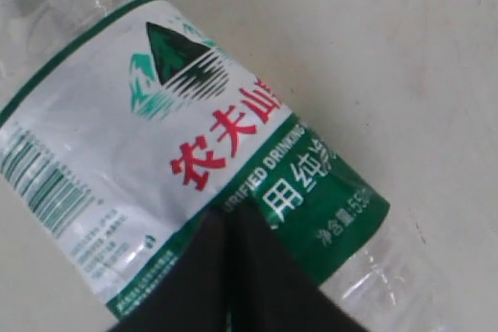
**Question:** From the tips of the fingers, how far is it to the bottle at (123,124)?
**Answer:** 41 mm

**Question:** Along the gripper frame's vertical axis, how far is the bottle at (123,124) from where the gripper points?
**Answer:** up by 30 mm

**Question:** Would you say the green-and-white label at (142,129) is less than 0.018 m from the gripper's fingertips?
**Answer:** no

